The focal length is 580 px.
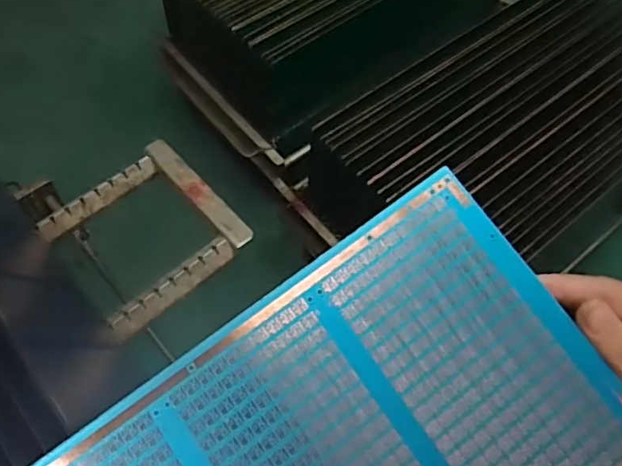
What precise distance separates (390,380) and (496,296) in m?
0.063

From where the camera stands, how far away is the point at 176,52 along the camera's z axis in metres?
1.080

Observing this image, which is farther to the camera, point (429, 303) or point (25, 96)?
point (25, 96)

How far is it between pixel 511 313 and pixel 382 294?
6.0cm

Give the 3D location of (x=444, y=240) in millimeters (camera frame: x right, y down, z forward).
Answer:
(63, 3, 281)

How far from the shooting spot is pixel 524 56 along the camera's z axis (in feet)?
2.754

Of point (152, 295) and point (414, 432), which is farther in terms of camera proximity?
point (152, 295)

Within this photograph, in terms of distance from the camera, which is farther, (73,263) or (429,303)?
(73,263)

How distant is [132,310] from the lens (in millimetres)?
598

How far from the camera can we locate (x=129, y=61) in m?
1.424

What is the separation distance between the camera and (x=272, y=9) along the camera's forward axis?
89.1 centimetres

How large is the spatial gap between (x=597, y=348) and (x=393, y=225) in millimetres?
105

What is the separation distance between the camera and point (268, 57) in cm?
83.1

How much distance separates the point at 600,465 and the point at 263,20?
77.4 centimetres

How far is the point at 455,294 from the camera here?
0.907 feet

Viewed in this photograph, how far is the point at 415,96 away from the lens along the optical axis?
0.801m

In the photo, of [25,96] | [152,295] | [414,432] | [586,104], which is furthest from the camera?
[25,96]

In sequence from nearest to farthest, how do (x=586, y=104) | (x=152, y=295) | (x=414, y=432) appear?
(x=414, y=432), (x=152, y=295), (x=586, y=104)

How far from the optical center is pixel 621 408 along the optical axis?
0.273m

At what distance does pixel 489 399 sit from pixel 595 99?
2.240ft

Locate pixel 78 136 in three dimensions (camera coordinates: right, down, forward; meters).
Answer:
(-0.597, -0.247, 1.436)

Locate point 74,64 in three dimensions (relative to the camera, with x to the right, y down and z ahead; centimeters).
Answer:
(-60.6, -43.2, 141.2)

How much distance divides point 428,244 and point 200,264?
1.284 feet
